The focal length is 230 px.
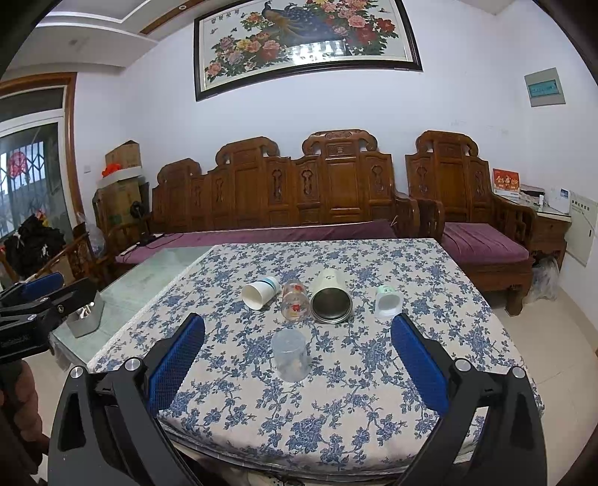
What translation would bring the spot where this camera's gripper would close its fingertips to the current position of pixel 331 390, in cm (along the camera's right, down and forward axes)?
(5.5, 19.1, 19.9)

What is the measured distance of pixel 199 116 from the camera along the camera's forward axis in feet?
5.22

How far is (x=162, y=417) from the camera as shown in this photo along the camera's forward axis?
271mm

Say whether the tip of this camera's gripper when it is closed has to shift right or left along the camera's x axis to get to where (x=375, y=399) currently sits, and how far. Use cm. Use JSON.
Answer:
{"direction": "right", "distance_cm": 12.2}

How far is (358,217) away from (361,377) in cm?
128.9

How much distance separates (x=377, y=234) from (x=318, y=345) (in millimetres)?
987

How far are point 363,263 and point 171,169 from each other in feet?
6.25

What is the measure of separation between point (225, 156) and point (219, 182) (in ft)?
0.73

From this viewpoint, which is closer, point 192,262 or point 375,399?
point 375,399

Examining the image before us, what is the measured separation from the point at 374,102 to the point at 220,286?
152.6 centimetres

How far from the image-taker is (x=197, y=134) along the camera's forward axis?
165.5 centimetres

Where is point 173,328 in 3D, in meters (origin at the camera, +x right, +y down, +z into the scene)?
(-0.321, 0.197, 0.510)

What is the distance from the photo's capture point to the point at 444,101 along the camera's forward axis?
1.15m

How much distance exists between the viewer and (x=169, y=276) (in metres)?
0.81

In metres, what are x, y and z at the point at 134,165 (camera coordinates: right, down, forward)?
(-1.656, -0.886, 1.789)

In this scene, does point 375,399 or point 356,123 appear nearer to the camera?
point 375,399

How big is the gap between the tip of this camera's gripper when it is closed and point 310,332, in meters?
0.37

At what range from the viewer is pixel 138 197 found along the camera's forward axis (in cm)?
182.0

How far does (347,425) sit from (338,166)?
150.5 centimetres

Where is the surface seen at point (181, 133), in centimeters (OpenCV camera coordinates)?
(-103.8, -106.4, 168.0)

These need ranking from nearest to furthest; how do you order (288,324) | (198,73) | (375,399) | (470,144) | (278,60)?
(375,399) → (288,324) → (470,144) → (278,60) → (198,73)

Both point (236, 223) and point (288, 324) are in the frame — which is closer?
point (288, 324)

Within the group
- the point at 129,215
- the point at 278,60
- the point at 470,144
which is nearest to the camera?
the point at 470,144

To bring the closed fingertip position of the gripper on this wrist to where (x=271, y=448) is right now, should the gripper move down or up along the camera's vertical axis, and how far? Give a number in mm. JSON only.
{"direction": "down", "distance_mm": 242}

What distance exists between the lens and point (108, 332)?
47.9cm

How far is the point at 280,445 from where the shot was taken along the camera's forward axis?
0.24m

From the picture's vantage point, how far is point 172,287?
71.1 centimetres
